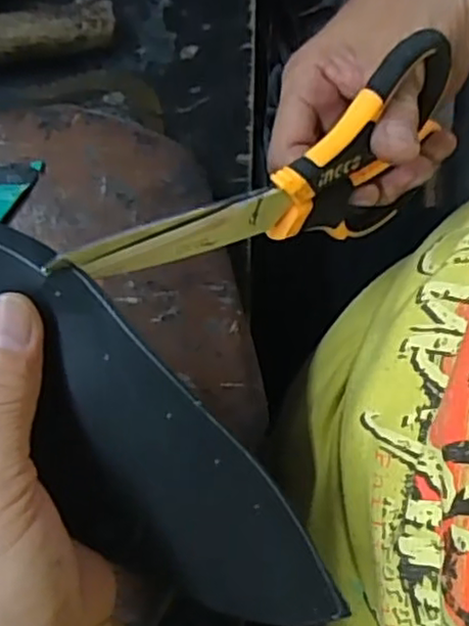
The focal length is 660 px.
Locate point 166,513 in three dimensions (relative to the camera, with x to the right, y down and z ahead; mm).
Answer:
(-24, 70, 220)

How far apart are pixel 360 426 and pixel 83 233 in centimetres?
16.0

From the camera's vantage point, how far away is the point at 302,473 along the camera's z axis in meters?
0.348

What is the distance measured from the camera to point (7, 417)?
18.6 cm

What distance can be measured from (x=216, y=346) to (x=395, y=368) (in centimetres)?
8.3

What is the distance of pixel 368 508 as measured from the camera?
0.274 metres

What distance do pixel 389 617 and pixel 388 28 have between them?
240 mm

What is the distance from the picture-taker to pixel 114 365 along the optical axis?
0.685ft

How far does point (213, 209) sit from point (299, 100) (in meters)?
0.090

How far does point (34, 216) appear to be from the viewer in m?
0.332

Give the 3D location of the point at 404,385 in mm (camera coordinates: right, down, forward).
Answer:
(71, 32, 277)

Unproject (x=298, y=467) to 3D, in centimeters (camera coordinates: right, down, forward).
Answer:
(3.5, 8.6, 35.1)

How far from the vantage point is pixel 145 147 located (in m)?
0.348

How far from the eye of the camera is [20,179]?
0.338 metres

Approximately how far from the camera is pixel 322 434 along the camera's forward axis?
0.342 metres

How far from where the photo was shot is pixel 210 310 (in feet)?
1.043
